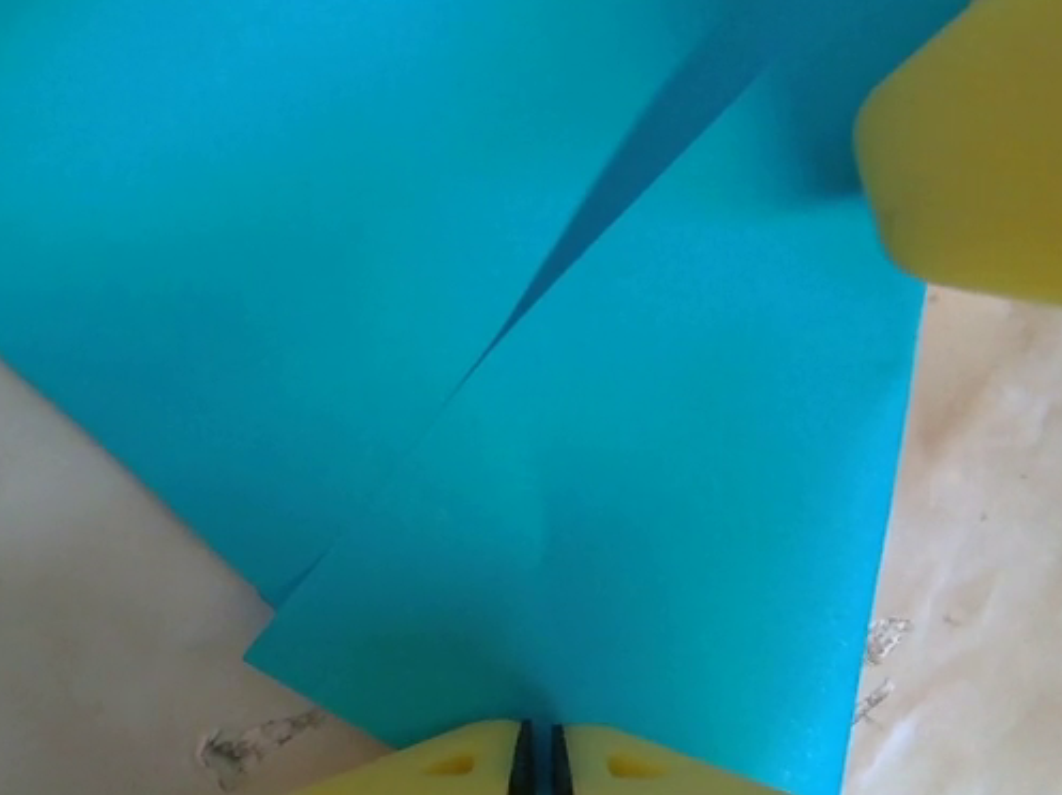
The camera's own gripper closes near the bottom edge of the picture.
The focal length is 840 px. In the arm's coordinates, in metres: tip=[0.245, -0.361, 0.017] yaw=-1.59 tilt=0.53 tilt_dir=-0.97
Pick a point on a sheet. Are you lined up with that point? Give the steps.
Sheet: at (573, 364)
Going straight down, the gripper lands at: (537, 755)
Error right in the picture ≈ 0.003 m
Error up in the picture ≈ 0.044 m
Picture right, in the arm's axes = (cos(yaw), sin(yaw)) = (cos(-1.59), sin(-1.59)) = (-0.019, -1.000)
Picture up, in the arm's axes = (-sin(yaw), cos(yaw)) = (1.000, -0.019)
Move = error right × picture right + error up × picture up = 0.003 × (-0.019, -1.000) + 0.044 × (1.000, -0.019) = (0.044, -0.004) m
Goal = tip + move = (0.245, -0.361) + (0.044, -0.004) = (0.289, -0.365) m
Distance to move = √(0.044² + (-0.004)²) = 0.044 m
Lined up (within 0.02 m)? 0.044 ≥ 0.02, so no
